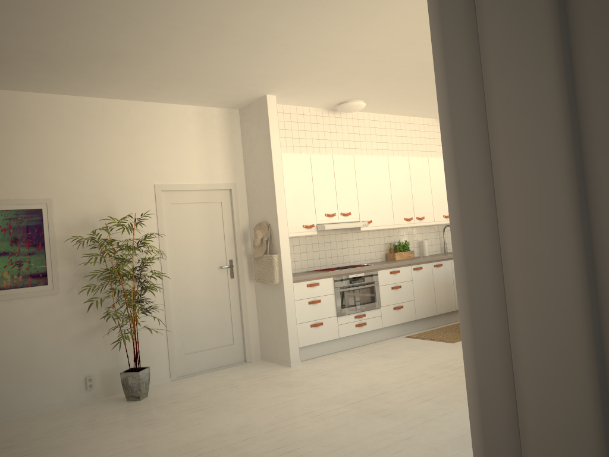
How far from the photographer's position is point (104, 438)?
3.86 metres

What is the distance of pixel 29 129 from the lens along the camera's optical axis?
4.82 meters

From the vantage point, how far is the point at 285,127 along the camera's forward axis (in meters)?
6.09

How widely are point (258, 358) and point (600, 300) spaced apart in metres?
5.82

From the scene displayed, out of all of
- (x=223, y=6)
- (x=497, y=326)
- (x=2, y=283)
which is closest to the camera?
(x=497, y=326)

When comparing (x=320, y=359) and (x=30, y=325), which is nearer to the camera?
(x=30, y=325)

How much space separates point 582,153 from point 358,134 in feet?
21.1

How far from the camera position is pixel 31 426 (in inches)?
170

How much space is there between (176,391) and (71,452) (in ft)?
4.60

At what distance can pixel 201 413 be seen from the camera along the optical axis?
14.0 feet

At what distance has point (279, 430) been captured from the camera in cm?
370

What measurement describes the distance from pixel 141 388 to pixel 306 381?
1505 millimetres

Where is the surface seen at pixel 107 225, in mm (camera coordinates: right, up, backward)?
(-1929, -6, -5159)

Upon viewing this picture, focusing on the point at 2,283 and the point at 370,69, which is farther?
the point at 370,69

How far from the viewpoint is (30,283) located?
15.5 feet

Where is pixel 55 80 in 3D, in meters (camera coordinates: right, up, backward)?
(-2.18, 1.26, -4.60)

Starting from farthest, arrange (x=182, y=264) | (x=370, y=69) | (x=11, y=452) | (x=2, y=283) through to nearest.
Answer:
1. (x=182, y=264)
2. (x=370, y=69)
3. (x=2, y=283)
4. (x=11, y=452)

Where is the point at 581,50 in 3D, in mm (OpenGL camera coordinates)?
(224, 141, -427)

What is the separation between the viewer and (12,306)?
15.2 feet

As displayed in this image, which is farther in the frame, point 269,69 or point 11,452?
point 269,69

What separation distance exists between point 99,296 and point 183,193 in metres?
1.36

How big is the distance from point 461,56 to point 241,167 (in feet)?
18.3

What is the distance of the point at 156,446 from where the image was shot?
11.8 feet
